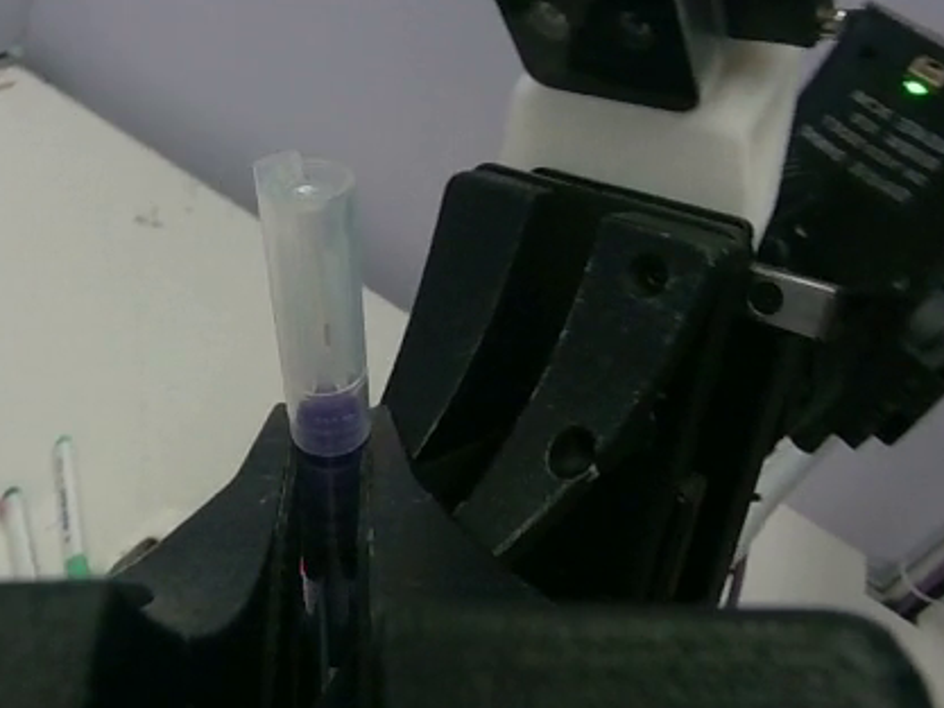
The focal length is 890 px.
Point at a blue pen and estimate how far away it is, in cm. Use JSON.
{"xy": [304, 193], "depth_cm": 10.0}
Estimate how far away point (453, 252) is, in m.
0.176
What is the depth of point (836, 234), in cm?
20.9
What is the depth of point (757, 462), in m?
0.169
